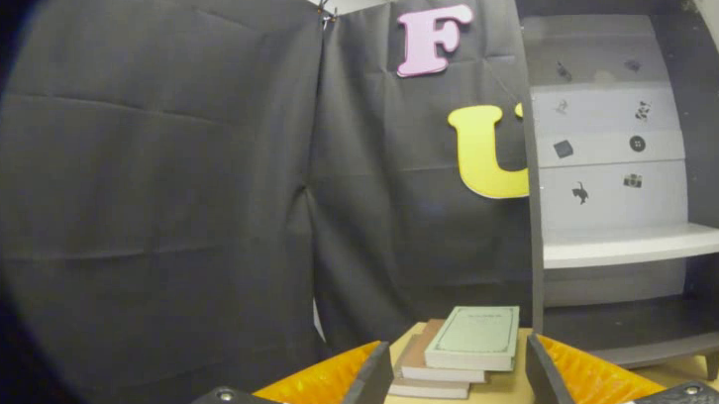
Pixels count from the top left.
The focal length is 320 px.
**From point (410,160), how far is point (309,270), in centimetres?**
Approx. 57 centimetres

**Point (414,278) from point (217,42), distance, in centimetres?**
Approx. 110 centimetres

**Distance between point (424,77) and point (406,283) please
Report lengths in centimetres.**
Approx. 80 centimetres

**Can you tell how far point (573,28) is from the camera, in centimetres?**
Approx. 56 centimetres

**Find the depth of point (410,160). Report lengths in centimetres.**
Approx. 100 centimetres

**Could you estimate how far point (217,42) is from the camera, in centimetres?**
Approx. 85 centimetres

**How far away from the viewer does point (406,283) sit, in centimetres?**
Approx. 102 centimetres

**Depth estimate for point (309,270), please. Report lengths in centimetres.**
Approx. 113 centimetres

